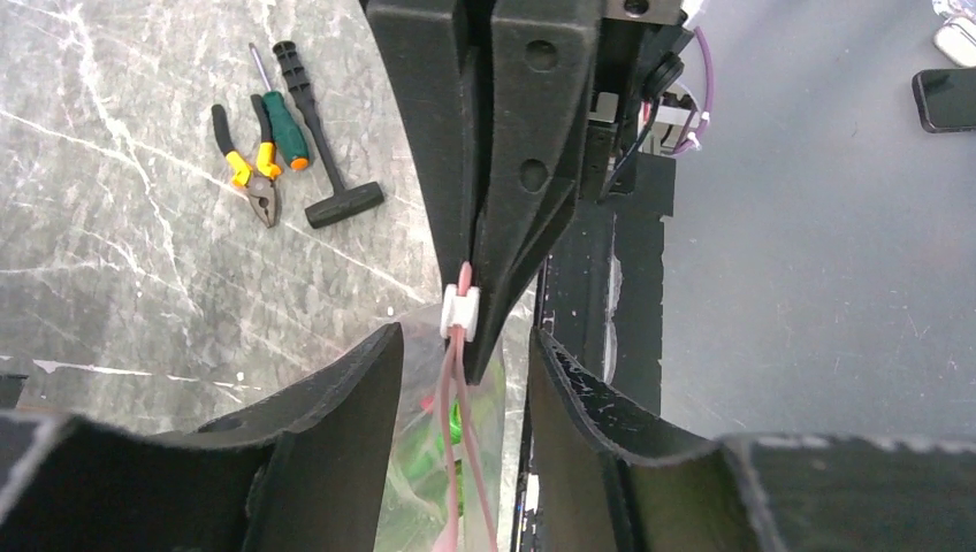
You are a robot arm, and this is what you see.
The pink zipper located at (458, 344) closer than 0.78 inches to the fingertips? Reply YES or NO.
YES

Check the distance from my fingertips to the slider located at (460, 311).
The gap is 9 millimeters.

